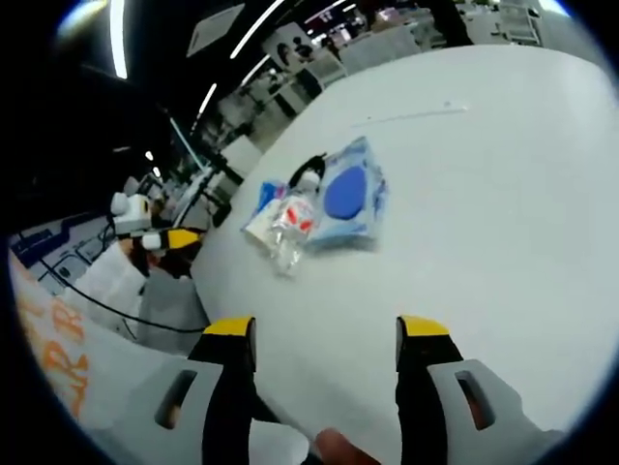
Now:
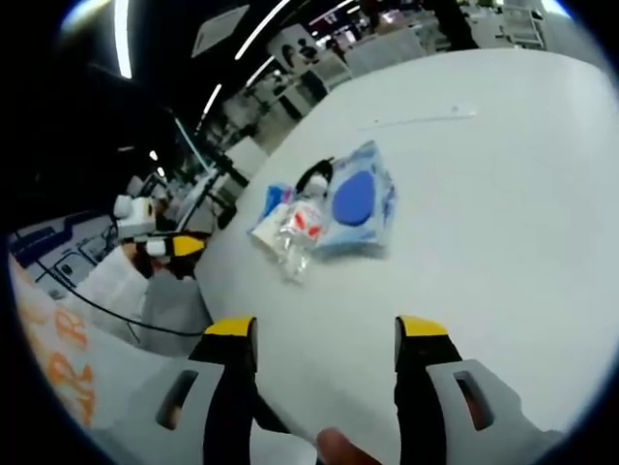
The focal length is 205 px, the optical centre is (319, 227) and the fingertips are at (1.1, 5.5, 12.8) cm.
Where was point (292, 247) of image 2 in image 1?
[284, 241]
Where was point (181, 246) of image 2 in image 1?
[176, 239]
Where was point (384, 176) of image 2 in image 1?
[375, 171]
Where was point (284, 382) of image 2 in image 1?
[279, 376]
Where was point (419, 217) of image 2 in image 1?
[410, 210]
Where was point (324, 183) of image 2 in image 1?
[316, 179]
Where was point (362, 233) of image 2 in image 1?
[353, 227]
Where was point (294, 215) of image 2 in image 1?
[286, 210]
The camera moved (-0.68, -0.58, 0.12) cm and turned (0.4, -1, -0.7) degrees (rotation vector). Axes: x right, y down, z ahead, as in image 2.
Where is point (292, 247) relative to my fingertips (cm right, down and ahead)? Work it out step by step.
Same point in image 1: (284, 241)
Lens distortion: small
Corrected for the turn = (284, 241) rotated by (-0.4, 1, 0.7) degrees = (287, 242)
Parallax in x = 287 - 292 = -5 px, too small to triangulate
Estimated depth ~ 32.1 cm
Right of the camera = (x - centre x) * depth / focal length = (292 - 319) * 32.1 / 205 = -4.2 cm
Down from the camera = (y - centre y) * depth / focal length = (247 - 227) * 32.1 / 205 = 3.1 cm
Offset = (right, down, depth) - fingertips = (-4.2, 3.1, 32.1) - (1.1, 5.5, 12.8) = (-5.3, -2.4, 19.3) cm
Would closing now pinch that exact spot? no
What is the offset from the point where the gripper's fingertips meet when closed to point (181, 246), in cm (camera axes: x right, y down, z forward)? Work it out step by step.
Same point in image 1: (176, 239)
Lens distortion: too large to triangulate
Estimated depth ~ 25.8 cm
Right of the camera ~ -20.9 cm
Down from the camera ~ 2.9 cm
Offset = (right, down, depth) - fingertips = (-20.9, 2.9, 25.8) - (1.1, 5.5, 12.8) = (-22.0, -2.6, 13.0) cm
Would closing now pinch that exact spot? no
